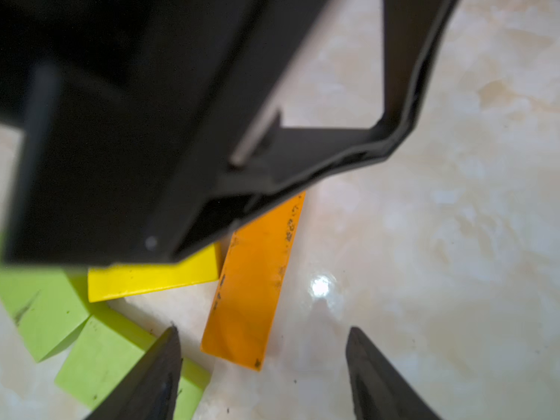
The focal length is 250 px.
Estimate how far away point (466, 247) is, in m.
0.13
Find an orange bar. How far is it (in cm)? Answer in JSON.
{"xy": [236, 335], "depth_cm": 11.0}
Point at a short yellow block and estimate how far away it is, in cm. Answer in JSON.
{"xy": [121, 280], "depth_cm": 11.7}
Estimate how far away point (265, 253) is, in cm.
11.7
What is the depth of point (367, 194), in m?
0.14
